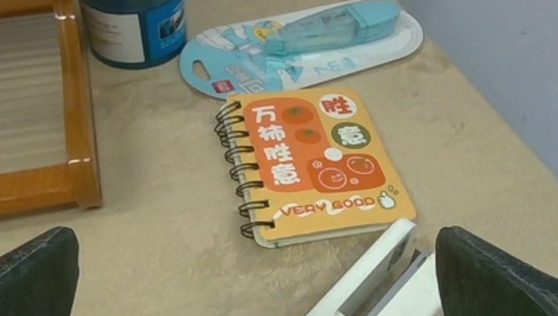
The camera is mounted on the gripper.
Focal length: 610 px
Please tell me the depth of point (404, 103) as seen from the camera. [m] 0.374 m
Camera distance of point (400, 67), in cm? 39.9 cm
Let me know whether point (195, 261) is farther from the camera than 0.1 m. yep
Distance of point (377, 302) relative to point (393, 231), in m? 0.035 m
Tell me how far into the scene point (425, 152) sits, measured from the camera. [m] 0.345 m
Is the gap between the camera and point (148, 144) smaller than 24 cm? nope
